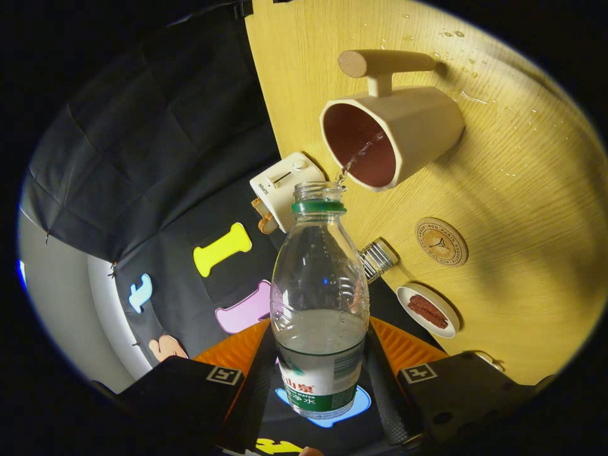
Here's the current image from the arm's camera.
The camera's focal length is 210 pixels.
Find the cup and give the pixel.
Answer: x=394, y=136
